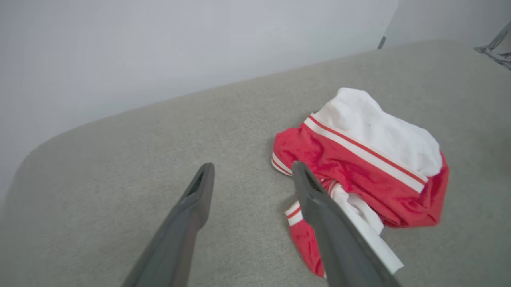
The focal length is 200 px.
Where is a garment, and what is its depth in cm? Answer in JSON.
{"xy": [373, 156], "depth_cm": 21.1}
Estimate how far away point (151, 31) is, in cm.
39.0
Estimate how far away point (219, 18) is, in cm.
42.1
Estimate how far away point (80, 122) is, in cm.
48.2
